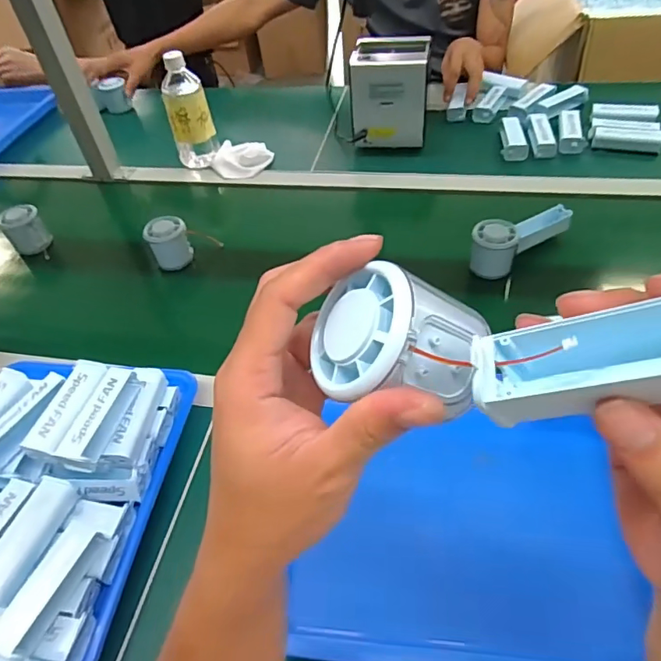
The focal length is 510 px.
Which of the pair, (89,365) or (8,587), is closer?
(8,587)

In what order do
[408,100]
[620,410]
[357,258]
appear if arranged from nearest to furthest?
[620,410] → [357,258] → [408,100]

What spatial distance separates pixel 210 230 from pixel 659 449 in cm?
94.4

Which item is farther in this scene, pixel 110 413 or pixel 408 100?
pixel 408 100

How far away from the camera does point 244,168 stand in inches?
35.03

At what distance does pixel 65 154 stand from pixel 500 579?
1218 mm

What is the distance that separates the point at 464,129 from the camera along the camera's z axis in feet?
3.12

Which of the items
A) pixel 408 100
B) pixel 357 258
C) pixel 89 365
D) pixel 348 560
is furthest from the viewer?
pixel 408 100

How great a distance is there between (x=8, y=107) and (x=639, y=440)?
1574 millimetres

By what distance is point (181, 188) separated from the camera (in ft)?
3.16

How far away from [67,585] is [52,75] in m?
0.74

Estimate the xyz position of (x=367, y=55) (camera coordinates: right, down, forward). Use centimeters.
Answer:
(6.1, -45.2, 83.5)

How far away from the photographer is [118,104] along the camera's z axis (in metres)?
1.11

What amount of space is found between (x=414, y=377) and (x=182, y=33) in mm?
1264

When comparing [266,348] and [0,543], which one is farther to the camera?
[0,543]

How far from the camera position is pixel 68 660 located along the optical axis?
400 millimetres

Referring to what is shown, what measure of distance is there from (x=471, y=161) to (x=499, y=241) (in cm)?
32.7

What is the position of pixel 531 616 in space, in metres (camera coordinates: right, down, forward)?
(0.159, 0.226, 0.401)

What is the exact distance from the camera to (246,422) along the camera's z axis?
20.1cm

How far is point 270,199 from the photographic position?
3.395ft

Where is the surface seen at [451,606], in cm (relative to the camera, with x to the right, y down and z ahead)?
(10.3, 23.3, 42.9)

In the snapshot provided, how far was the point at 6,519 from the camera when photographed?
1.458 ft

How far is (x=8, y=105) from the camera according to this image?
4.226ft
